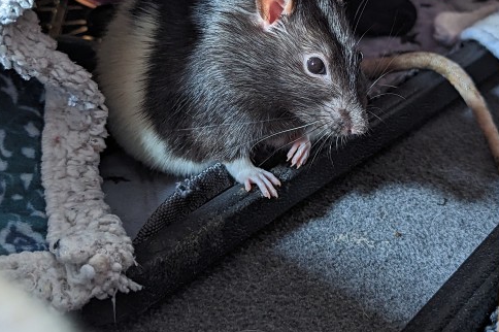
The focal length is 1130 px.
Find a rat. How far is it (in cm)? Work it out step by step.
Position in the image: (244, 72)
Opposite edges: (99, 63), (473, 85)
Span in pixels = √((473 − 99)² + (85 − 63)²) = 375 px
Real span ≈ 14.0 cm
Depth = focal length × real span ÷ span in pixels = 1130 × 14.0 ÷ 375 = 42.2 cm
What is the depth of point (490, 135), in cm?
46.7
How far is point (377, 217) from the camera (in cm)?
43.8
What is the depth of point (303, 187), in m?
0.431
